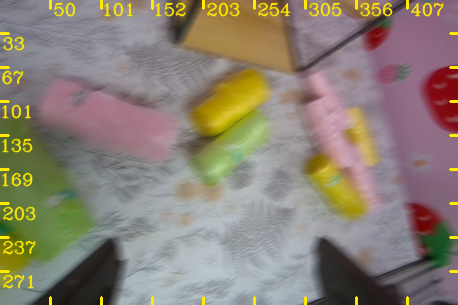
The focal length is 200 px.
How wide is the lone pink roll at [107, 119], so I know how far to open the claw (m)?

0.060 m

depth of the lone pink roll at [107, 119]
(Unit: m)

0.221 m

